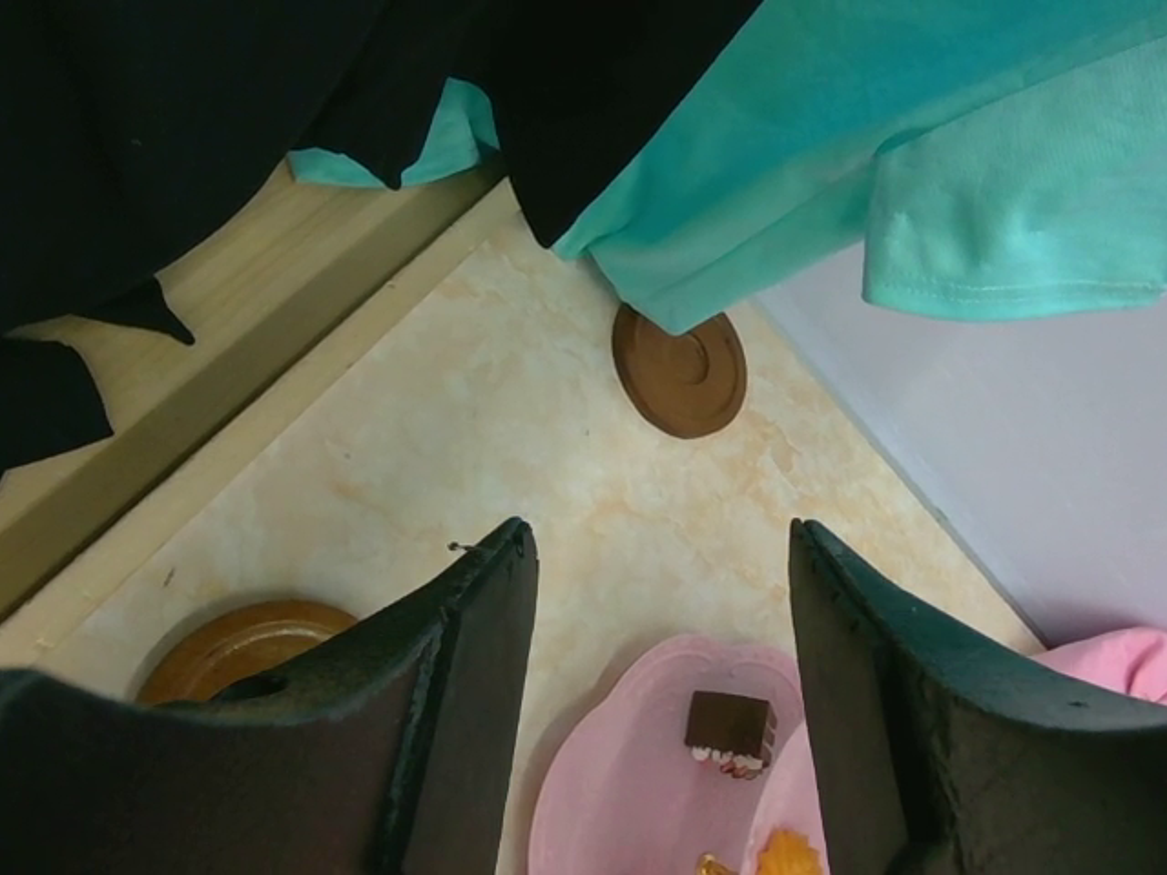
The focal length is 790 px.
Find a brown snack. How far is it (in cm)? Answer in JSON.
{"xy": [730, 724], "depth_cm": 45.2}
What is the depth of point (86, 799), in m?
0.04
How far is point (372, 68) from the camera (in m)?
0.24
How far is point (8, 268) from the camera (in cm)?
21.1
